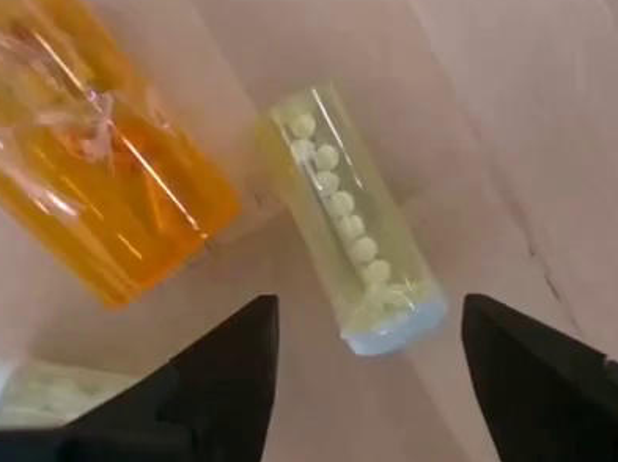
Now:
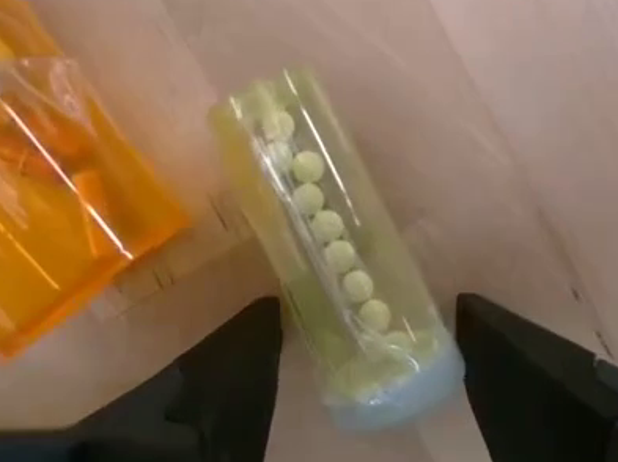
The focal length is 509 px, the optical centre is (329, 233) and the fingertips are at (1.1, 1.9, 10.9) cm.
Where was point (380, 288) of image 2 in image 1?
[383, 250]
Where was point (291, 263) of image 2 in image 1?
[319, 229]
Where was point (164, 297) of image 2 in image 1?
[213, 261]
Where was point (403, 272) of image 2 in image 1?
[400, 237]
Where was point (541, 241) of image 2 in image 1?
[505, 208]
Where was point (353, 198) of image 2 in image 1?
[362, 181]
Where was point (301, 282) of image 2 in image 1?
[327, 244]
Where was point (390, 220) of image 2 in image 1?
[390, 197]
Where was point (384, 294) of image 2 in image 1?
[386, 255]
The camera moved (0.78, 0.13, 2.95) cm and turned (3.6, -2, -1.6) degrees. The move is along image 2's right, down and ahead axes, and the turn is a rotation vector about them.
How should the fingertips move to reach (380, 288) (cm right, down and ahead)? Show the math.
Match in image 1: (383, 250)
Lens distortion: small
Corrected for the turn = (383, 250) rotated by (-3.6, 2, 1.6) degrees = (400, 284)
Parallax in x = 400 - 380 = 20 px
Pixels from centre = 400 - 329 = 71 px
Depth = (focal length * move right - pixels from centre * move ahead) / parallax = (509 * 0.78 - 71 * 2.95) / 20 = (397.02 - 209.45) / 20 = 187.57 / 20 = 9.4 cm
Right of the camera = (x - centre x) * depth / focal length = (380 - 329) * 9.4 / 509 = 0.9 cm
Down from the camera = (y - centre y) * depth / focal length = (288 - 233) * 9.4 / 509 = 1.0 cm
Offset = (right, down, depth) - fingertips = (0.9, 1.0, 9.4) - (1.1, 1.9, 10.9) = (-0.2, -0.9, -1.5) cm
If I closed now, would that point be between the fingertips? maybe
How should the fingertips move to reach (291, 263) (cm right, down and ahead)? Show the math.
Match in image 1: (319, 229)
Lens distortion: small
Corrected for the turn = (319, 229) rotated by (-3.6, 2, 1.6) degrees = (336, 261)
Parallax in x = 336 - 291 = 45 px
Pixels from centre = 336 - 329 = 7 px
Depth = (focal length * move right - pixels from centre * move ahead) / parallax = (509 * 0.78 - 7 * 2.95) / 45 = (397.02 - 20.65) / 45 = 376.37 / 45 = 8.4 cm
Right of the camera = (x - centre x) * depth / focal length = (291 - 329) * 8.4 / 509 = -0.6 cm
Down from the camera = (y - centre y) * depth / focal length = (263 - 233) * 8.4 / 509 = 0.5 cm
Offset = (right, down, depth) - fingertips = (-0.6, 0.5, 8.4) - (1.1, 1.9, 10.9) = (-1.7, -1.4, -2.5) cm
If I closed now, would that point be between the fingertips? no
